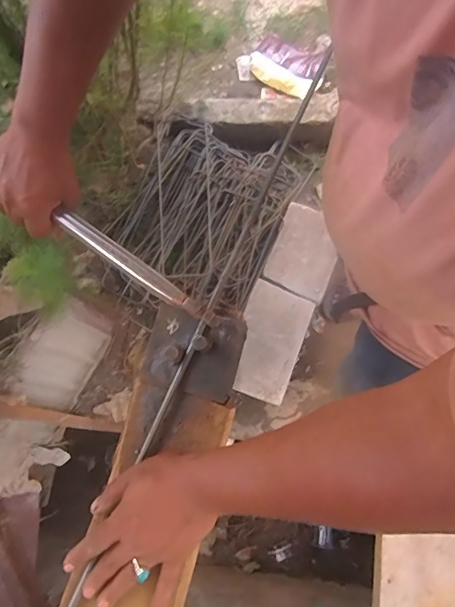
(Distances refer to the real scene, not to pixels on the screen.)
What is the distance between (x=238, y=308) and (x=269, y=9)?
1.068 meters

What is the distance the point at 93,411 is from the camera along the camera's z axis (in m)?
1.309

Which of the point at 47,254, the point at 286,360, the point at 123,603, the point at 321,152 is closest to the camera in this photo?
the point at 123,603

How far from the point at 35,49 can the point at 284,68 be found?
1.261 metres

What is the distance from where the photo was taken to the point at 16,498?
1.145 meters

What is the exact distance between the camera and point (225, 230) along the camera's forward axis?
131.6cm

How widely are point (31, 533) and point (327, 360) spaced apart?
101.7 cm

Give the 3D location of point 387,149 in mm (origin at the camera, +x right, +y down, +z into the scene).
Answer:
(120, -116, 315)

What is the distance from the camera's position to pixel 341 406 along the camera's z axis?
0.963 feet

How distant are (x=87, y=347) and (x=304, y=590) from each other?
111.4 cm

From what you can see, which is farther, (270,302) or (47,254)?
(270,302)

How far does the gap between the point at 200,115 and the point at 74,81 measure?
39.65 inches

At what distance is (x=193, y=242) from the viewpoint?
130.8 cm

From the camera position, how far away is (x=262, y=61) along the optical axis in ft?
4.772

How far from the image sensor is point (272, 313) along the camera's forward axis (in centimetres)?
129.0

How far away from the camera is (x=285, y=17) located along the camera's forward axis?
1467mm

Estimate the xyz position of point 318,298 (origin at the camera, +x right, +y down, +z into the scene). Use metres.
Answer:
(0.273, -0.015, 1.264)

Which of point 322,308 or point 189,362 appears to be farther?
point 322,308

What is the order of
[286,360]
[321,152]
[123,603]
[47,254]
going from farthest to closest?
[321,152] → [286,360] → [47,254] → [123,603]

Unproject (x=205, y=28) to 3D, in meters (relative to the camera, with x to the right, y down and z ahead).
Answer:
(-0.074, -0.939, 1.444)

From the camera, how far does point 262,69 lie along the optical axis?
4.752 ft

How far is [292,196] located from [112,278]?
23.89 inches

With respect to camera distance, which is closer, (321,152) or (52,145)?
(52,145)
